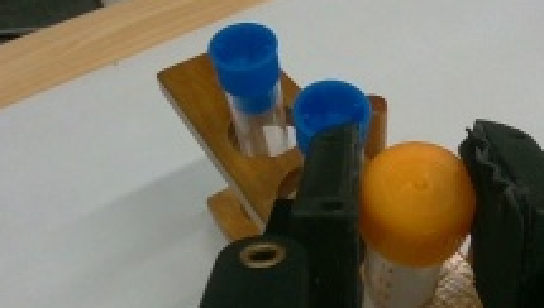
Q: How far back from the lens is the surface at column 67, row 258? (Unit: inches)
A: 10.0 inches
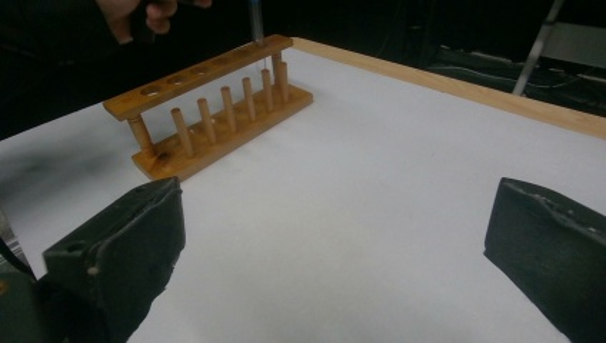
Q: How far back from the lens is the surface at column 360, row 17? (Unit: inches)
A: 61.5 inches
